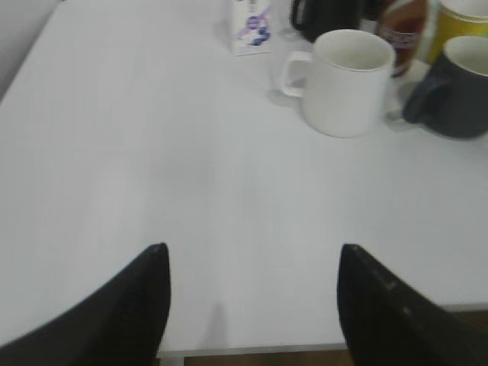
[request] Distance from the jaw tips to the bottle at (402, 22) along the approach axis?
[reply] About 388 mm
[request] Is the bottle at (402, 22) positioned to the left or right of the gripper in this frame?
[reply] Right
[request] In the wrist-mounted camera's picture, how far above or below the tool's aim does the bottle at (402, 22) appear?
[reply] Up 78 mm
